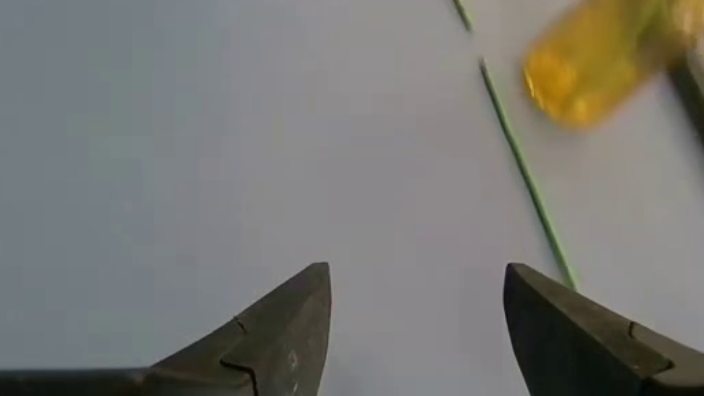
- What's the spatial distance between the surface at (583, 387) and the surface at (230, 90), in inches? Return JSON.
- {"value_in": 7.6}
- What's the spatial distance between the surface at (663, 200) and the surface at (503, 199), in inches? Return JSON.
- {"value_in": 4.9}
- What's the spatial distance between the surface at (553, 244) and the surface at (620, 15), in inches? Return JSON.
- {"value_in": 4.9}
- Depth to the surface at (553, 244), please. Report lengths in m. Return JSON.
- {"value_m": 0.232}
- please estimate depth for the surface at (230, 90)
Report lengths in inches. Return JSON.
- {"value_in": 8.4}
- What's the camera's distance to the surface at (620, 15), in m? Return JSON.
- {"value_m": 0.219}
